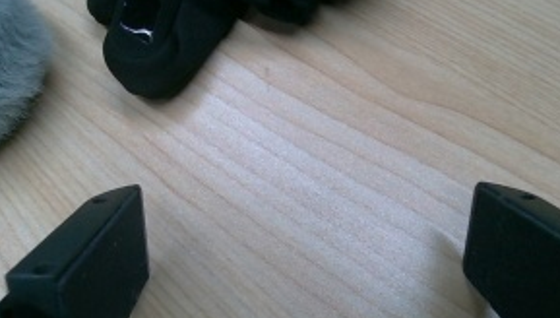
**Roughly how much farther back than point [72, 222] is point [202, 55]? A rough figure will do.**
59 mm

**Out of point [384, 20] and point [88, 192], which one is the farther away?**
point [384, 20]

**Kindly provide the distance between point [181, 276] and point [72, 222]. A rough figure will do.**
37 mm

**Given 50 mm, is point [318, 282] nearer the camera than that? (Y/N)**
N

